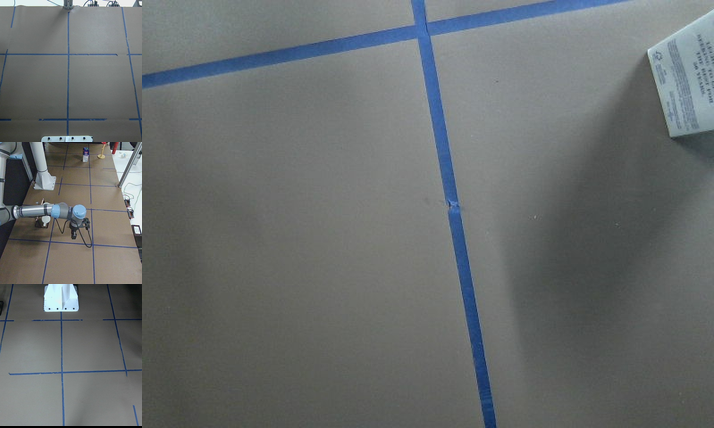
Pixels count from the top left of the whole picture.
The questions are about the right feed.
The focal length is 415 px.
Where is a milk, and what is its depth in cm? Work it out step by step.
Location: (687, 84)
Endpoints: (680, 30), (680, 136)
Size in pixels = 136 - 30 = 106 px
Physical size ≈ 7.6 cm
Distance from the camera = focal length * physical size / size in pixels = 415 * 7.6 / 106 = 29.8 cm
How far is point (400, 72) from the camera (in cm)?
31.7
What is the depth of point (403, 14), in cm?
31.3
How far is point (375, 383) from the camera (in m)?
0.340
